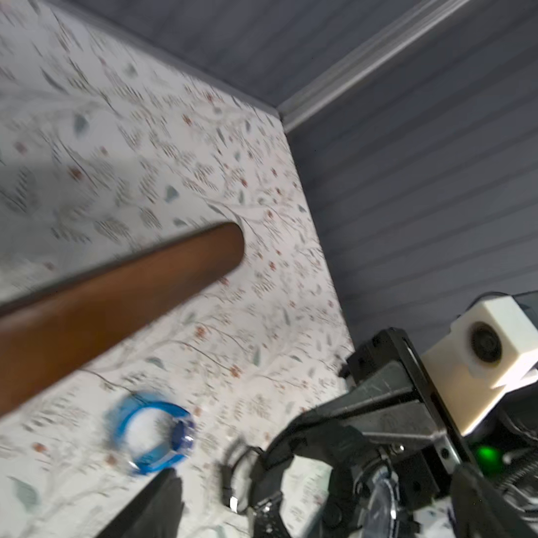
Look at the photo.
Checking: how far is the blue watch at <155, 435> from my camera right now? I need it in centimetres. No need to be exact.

Looks like 35cm.

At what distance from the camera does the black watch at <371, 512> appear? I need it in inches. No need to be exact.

Its depth is about 5in.

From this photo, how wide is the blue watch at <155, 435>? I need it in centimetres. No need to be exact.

roughly 8cm

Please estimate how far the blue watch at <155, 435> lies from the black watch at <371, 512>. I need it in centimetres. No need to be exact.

About 30cm apart.

